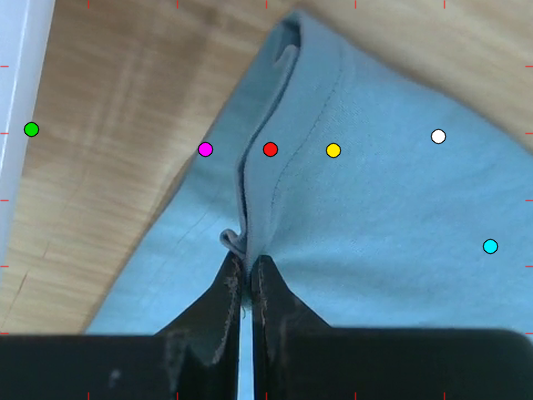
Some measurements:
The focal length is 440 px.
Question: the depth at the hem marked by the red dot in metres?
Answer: 0.186 metres

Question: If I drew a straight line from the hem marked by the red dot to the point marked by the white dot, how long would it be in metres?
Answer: 0.076 metres

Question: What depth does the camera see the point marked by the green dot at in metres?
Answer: 0.186 metres

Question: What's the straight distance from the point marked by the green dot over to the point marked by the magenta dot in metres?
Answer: 0.075 metres

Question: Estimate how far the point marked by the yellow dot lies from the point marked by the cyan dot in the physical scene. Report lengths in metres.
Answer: 0.107 metres

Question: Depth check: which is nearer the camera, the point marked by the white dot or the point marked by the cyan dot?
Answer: The point marked by the white dot

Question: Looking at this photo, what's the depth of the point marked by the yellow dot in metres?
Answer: 0.193 metres

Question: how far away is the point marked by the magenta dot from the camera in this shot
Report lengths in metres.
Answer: 0.197 metres

